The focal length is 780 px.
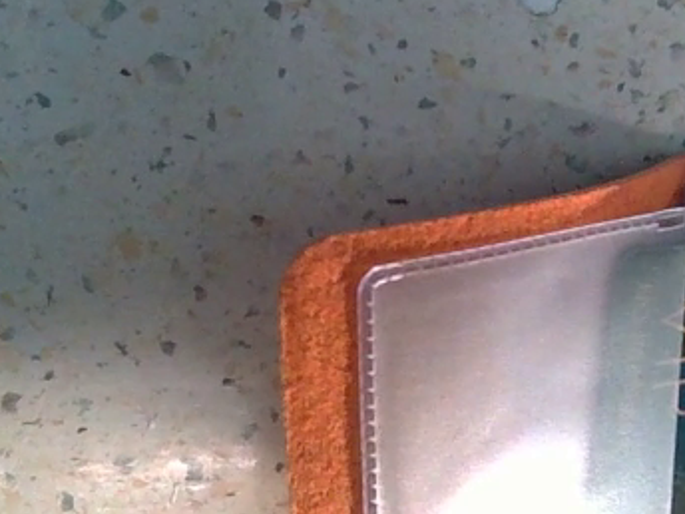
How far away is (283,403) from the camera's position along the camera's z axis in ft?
0.402

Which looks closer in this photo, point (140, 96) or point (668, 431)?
point (140, 96)

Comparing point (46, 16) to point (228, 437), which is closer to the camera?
point (46, 16)

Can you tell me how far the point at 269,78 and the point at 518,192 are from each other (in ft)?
0.140

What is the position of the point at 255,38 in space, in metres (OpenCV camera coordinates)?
(-0.012, -0.031, 0.108)

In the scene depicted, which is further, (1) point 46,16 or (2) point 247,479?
(2) point 247,479

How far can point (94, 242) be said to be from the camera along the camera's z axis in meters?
0.110

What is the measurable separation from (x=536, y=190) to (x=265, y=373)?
0.051 meters

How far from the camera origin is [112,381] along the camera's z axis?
0.115m

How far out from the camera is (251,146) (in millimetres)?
111

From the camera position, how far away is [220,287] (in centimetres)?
11.5

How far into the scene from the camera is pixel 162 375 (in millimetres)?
117

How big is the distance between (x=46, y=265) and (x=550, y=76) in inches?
3.14

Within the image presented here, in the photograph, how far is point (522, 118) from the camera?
0.391 ft

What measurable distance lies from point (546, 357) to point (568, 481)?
0.023m

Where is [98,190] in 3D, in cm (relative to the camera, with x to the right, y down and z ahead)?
(-3.5, -0.9, 10.8)

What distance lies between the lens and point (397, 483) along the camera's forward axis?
0.390 feet

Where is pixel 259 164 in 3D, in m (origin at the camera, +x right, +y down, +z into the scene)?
(-0.012, -0.013, 0.112)

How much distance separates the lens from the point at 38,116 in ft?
0.341

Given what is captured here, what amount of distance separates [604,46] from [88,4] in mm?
76
